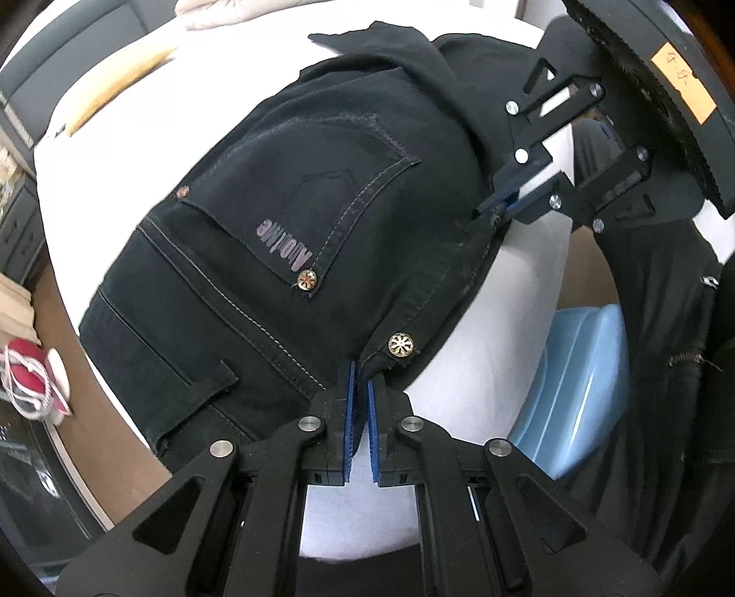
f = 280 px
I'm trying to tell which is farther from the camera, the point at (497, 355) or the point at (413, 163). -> The point at (413, 163).
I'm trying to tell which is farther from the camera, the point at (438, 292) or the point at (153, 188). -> The point at (153, 188).
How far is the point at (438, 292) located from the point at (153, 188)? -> About 32.9 centimeters.
